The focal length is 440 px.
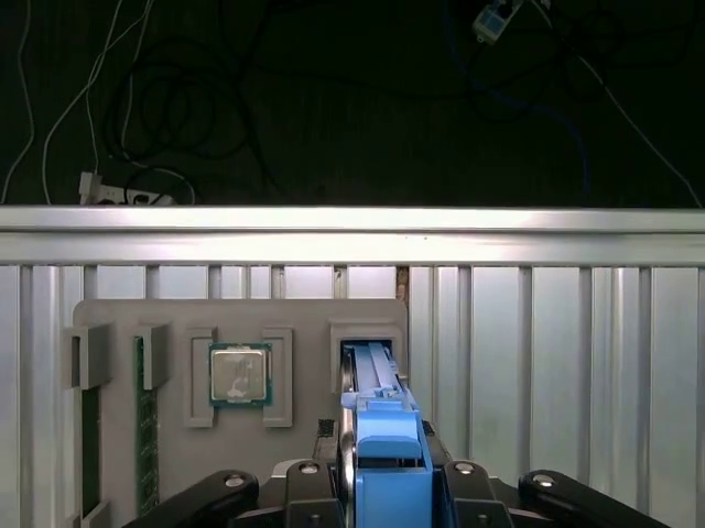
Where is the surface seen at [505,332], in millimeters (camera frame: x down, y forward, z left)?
(41, 281, -99)

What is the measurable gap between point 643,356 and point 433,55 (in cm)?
101.4

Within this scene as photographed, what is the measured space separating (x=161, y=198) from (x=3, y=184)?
0.414m

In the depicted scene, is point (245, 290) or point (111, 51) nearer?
point (245, 290)

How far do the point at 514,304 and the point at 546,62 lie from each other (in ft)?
3.511

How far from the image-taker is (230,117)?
1.097 metres

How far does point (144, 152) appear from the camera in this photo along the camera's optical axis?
1.098 m

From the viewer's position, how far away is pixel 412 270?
280mm

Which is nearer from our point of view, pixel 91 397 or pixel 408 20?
pixel 91 397

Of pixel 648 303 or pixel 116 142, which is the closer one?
pixel 648 303

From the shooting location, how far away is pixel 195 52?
3.596ft

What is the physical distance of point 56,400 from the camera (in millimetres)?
275

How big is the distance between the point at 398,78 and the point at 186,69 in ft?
1.763

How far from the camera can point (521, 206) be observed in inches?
43.88

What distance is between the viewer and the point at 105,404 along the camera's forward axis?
0.264m

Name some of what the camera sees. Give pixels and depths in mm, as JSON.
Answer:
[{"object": "grey fixture plate", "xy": [299, 318], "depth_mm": 269}, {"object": "processor chip", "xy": [240, 374], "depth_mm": 256}, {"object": "disk", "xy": [387, 440], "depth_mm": 119}, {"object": "memory stick", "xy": [140, 424], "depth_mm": 248}]

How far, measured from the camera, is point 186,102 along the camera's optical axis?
1.098 m

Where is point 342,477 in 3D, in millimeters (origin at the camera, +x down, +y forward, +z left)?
(58, 121, 3)
